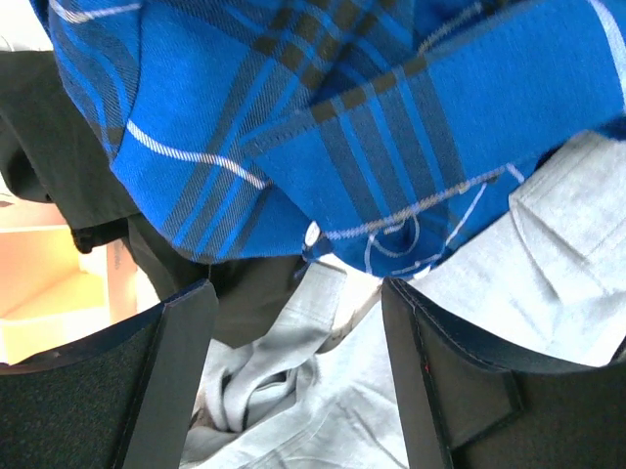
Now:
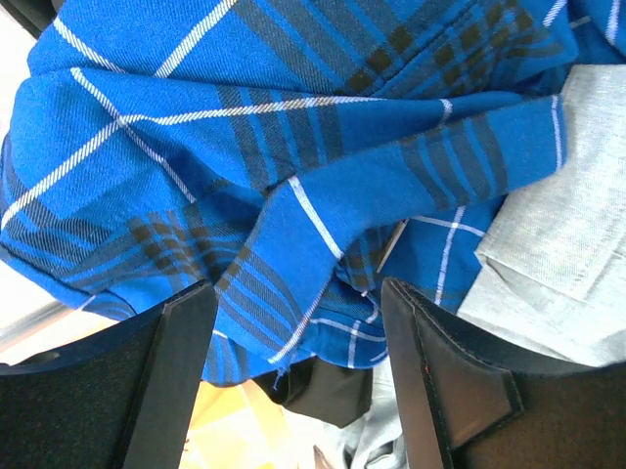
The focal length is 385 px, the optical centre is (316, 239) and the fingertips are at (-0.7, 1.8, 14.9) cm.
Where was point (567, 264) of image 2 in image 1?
[592, 230]
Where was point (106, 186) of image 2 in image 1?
out of view
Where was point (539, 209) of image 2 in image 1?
[582, 175]
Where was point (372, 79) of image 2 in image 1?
out of view
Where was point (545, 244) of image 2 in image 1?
[578, 207]
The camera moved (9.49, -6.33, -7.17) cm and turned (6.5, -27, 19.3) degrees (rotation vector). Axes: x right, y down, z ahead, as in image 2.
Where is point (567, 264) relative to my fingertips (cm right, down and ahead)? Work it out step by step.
Match in image 1: (592, 230)
Lens distortion: small
Without the rotation = (592, 230) rotated by (-6.5, 27, -19.3) degrees = (1011, 82)
Disparity in x = 1011 − 567 = 444 px
Pixels from centre = 1011 − 316 = 695 px
Depth = (focal length × move right − pixels from centre × move ahead) ÷ disparity = (385 × 9.49 − 695 × (-7.17)) ÷ 444 = (3653.65 − (-4983.15)) ÷ 444 = 8636.8 ÷ 444 = 19.5 cm
Right of the camera ≈ 12.9 cm
Down from the camera ≈ 1.3 cm
From the fingertips = (right, down, depth) − fingertips = (12.9, 1.3, 19.5) − (-0.7, 1.8, 14.9) = (13.6, -0.5, 4.6) cm
Between the fingers? no
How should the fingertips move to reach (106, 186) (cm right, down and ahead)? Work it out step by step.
Match in image 1: out of view, so can't triangulate
Depth ≈ 14.4 cm
Right of the camera = (x − centre x) × depth ÷ focal length = (106 − 316) × 14.4 ÷ 385 = -7.9 cm
Down from the camera = (y − centre y) × depth ÷ focal length = (186 − 239) × 14.4 ÷ 385 = -2.0 cm
From the fingertips = (right, down, depth) − fingertips = (-7.9, -2.0, 14.4) − (-0.7, 1.8, 14.9) = (-7.2, -3.8, -0.5) cm
Between the fingers? no
